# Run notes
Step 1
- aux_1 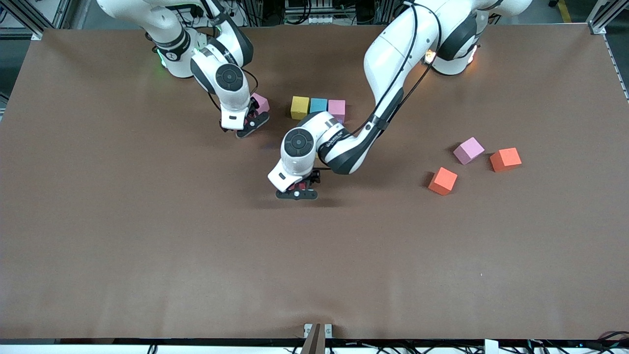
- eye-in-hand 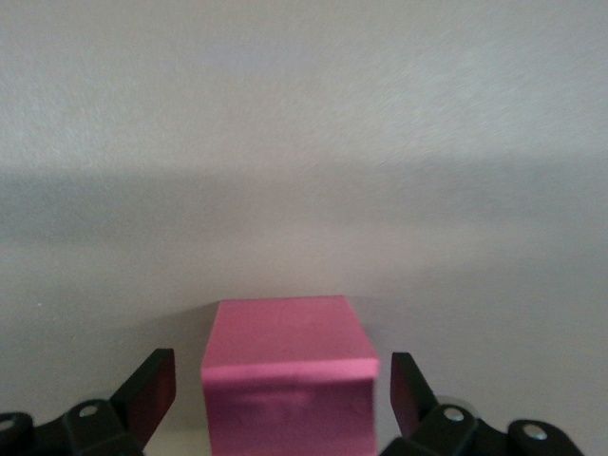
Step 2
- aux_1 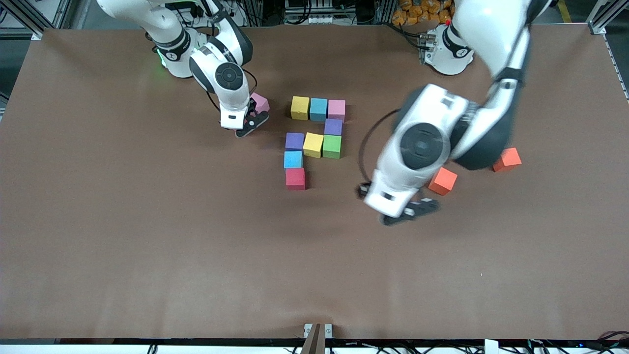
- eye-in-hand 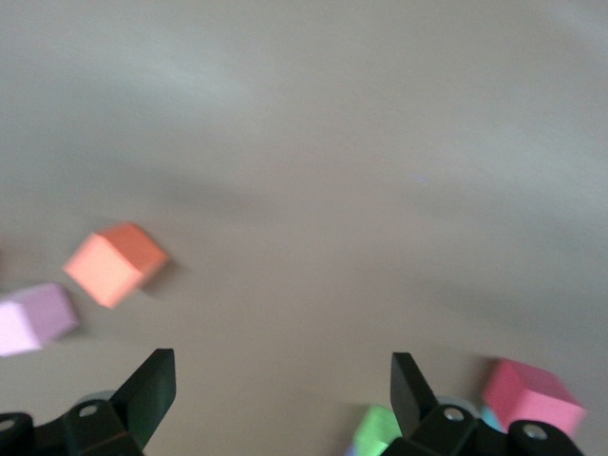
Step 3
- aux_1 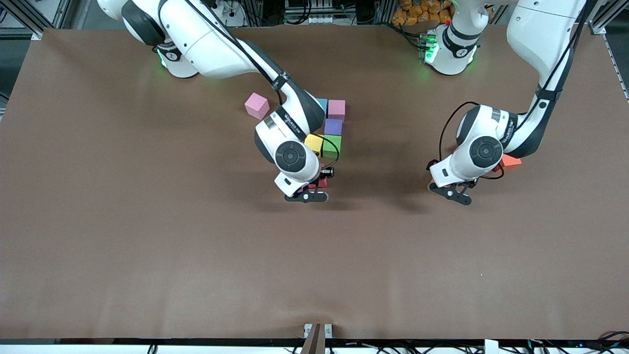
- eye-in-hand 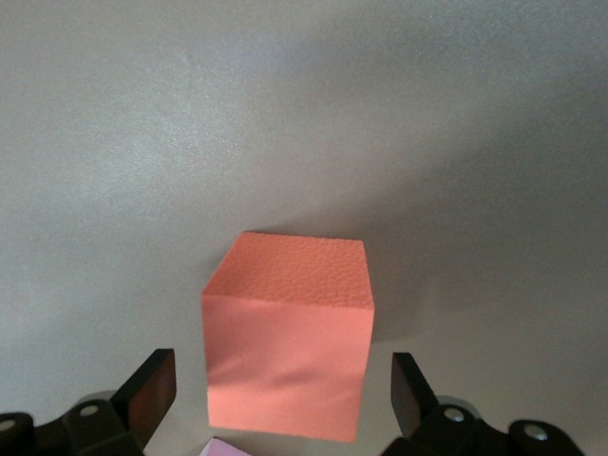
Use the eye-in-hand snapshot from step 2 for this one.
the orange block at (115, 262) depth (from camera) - 38.9 centimeters
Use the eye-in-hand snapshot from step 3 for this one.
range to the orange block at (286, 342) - 13.0 centimeters
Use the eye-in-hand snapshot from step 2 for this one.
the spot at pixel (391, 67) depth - 36.9 centimeters
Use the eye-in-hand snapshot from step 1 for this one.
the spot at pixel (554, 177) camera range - 17.5 centimeters
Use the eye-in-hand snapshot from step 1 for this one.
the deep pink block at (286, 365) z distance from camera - 11.8 centimeters
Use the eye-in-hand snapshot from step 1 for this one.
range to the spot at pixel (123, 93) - 15.2 centimeters
